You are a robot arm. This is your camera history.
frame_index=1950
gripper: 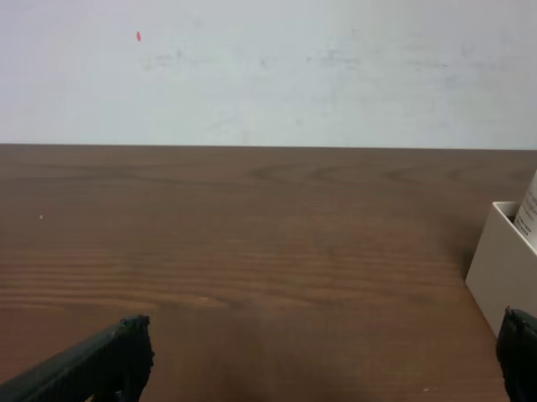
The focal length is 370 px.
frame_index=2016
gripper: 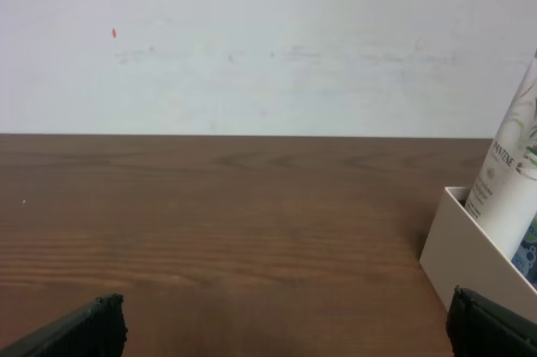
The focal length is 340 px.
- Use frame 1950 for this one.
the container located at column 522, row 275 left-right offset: right by 14.8 cm
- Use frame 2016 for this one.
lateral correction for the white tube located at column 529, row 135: right
